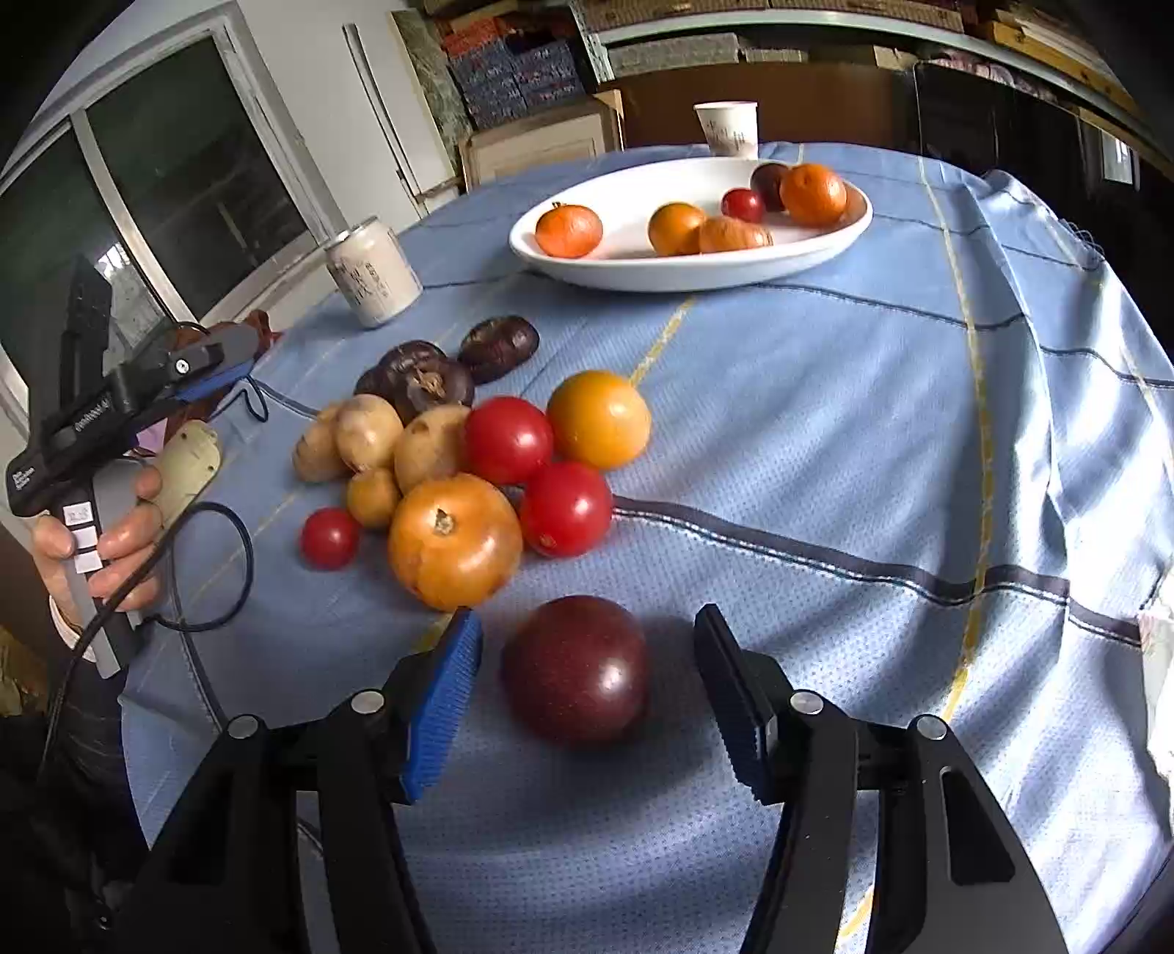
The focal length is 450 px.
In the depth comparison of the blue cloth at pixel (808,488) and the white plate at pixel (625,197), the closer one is the blue cloth.
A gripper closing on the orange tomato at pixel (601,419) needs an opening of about 3.4 centimeters.
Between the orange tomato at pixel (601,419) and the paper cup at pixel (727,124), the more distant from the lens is the paper cup.
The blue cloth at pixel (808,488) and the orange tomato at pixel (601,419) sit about 7.6 centimeters from each other.
